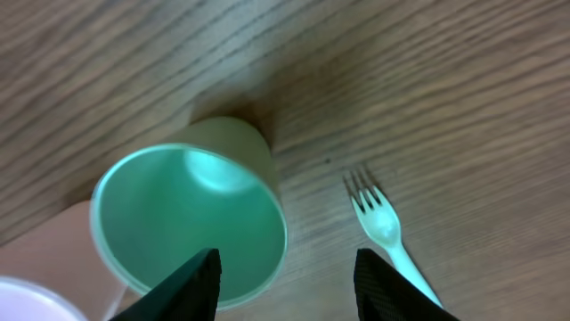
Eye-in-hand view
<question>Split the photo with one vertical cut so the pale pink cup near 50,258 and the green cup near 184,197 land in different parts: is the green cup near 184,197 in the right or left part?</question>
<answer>right</answer>
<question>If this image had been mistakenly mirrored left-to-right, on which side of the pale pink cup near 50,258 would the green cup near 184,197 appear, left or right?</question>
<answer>left</answer>
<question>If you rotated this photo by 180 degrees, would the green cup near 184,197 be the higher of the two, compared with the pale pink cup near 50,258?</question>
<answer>no</answer>
